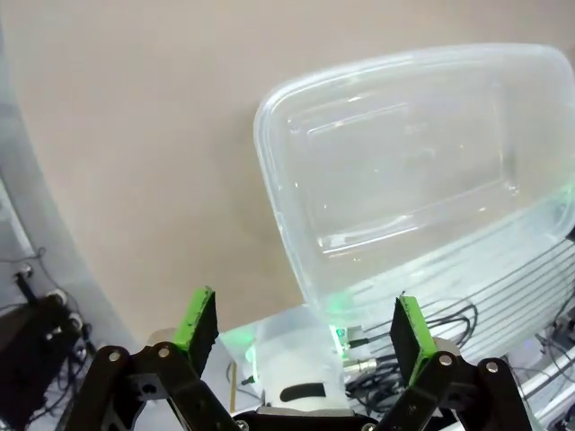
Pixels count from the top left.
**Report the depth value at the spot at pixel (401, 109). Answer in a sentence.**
It's 31.9 centimetres away.

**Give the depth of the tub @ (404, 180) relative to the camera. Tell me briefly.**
Close to 34.3 centimetres.

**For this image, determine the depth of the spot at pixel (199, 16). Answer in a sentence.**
I'd say 27.5 centimetres.

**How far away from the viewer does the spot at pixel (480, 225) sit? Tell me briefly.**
About 36.9 centimetres.

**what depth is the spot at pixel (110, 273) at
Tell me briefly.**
35.3 centimetres, roughly.

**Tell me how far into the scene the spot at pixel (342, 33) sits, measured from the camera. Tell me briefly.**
29.1 centimetres from the camera.

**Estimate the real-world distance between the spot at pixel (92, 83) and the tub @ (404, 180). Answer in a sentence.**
I get 35.9 centimetres.

